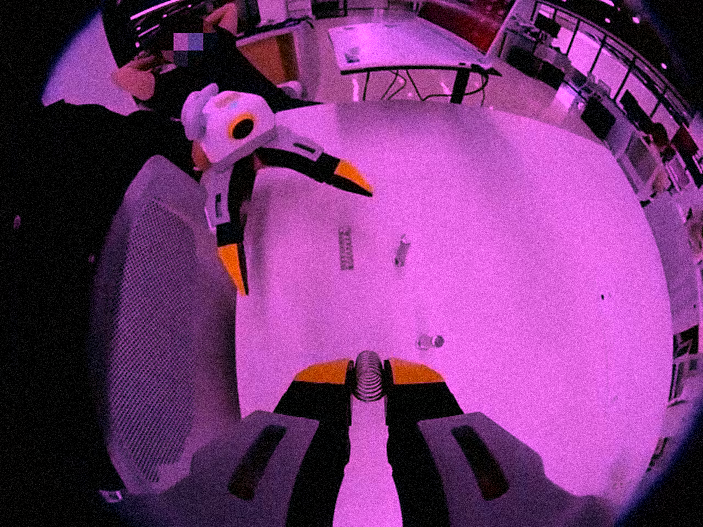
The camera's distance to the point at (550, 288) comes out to 25.7 centimetres.
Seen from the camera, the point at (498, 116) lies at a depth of 42.3 centimetres.
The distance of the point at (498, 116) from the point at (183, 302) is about 71.5 centimetres.
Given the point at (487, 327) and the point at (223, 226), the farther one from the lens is the point at (487, 327).
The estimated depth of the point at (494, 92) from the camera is 189.9 centimetres.
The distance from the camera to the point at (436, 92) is 173.4 centimetres.
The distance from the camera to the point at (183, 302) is 22.1 centimetres.
